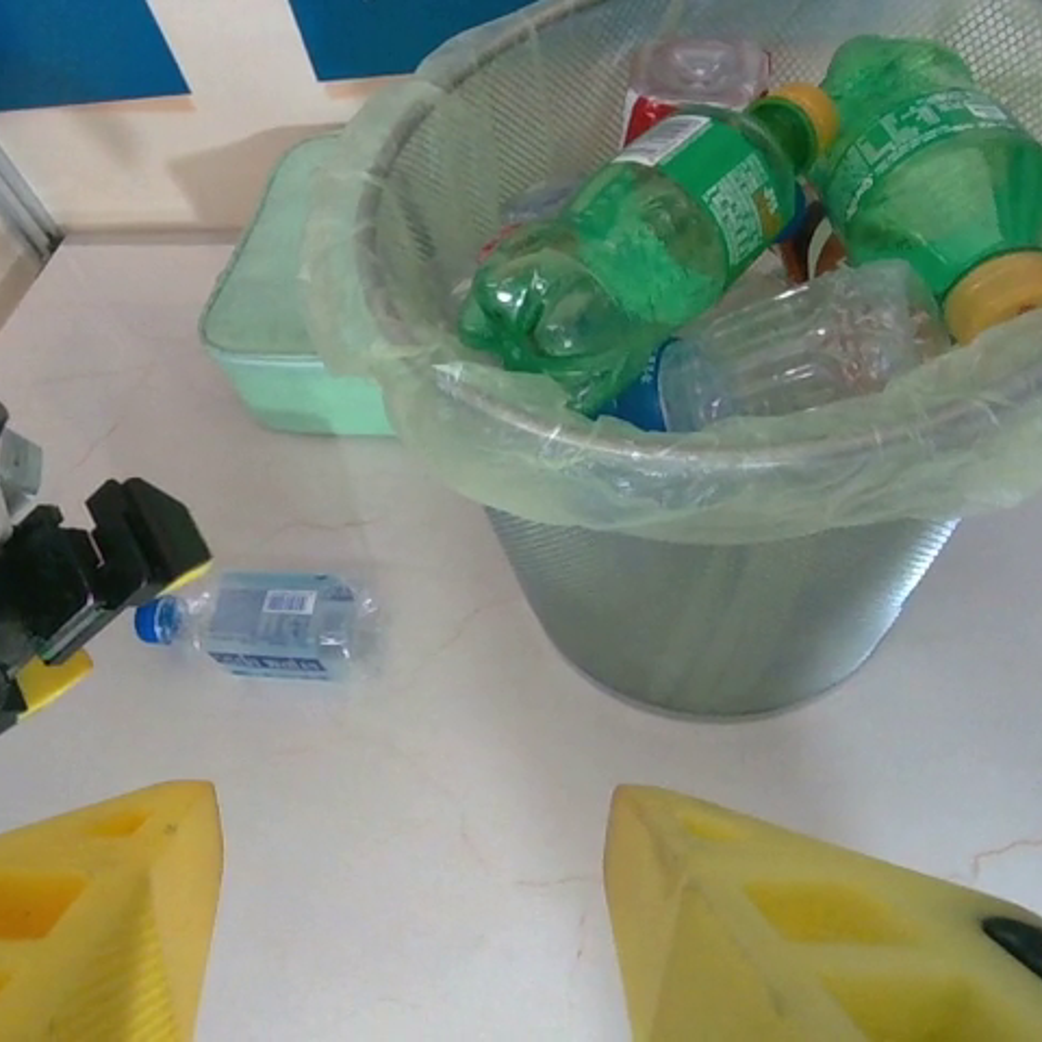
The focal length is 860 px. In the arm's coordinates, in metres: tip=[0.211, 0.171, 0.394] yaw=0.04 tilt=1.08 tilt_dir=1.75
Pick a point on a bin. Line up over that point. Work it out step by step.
Bin: at (689, 617)
Going straight down, the gripper lands at: (616, 1035)
Offset right in the picture ~ 0.056 m
Offset up in the picture ~ 0.140 m
Picture right, in the arm's axes = (cos(yaw), sin(yaw)) = (cos(0.04), sin(0.04)) = (0.999, 0.040)
Picture up, in the arm's axes = (-sin(yaw), cos(yaw)) = (-0.040, 0.999)
Move = offset right * picture right + offset up * picture up = 0.056 * (0.999, 0.040) + 0.140 * (-0.040, 0.999) = (0.050, 0.142) m
New position = tip + move = (0.211, 0.171) + (0.050, 0.142) = (0.261, 0.313) m
Length of the move = sqrt(0.050**2 + 0.142**2) = 0.151 m
Lined up before the move (within 0.02 m)? 0.151 >= 0.02, so no
